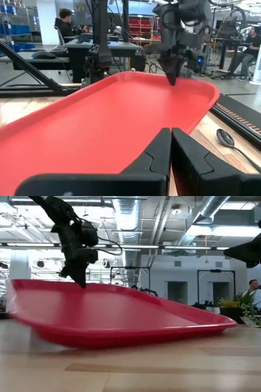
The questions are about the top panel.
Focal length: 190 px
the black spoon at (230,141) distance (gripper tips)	377 mm.
